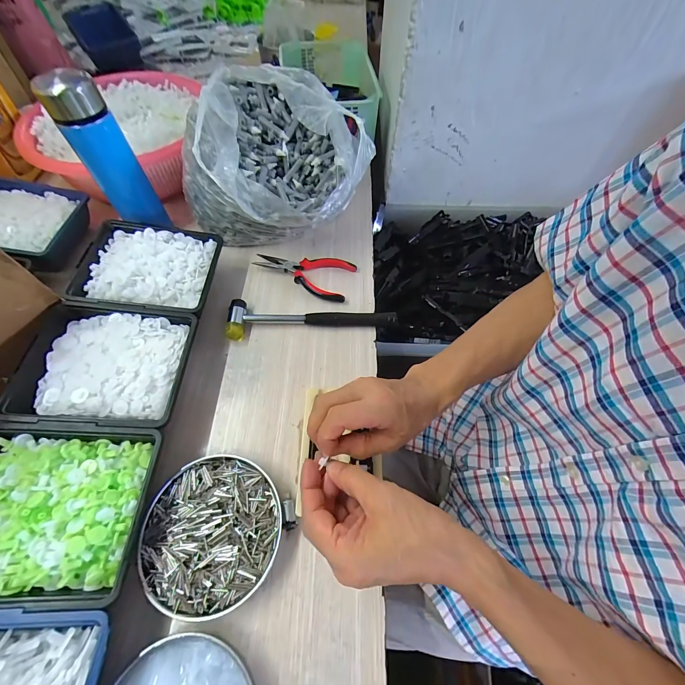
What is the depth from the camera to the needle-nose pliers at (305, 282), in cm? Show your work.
Edge pixels: (253, 263), (357, 270)
Actual size across the view ≈ 16.5 cm
Size in the image = √((357 - 253)² + (270 - 263)²) = 104 px
Focal length ≈ 320 px
Depth = focal length × actual size / size in the image = 320 × 16.5 / 104 = 50.8 cm
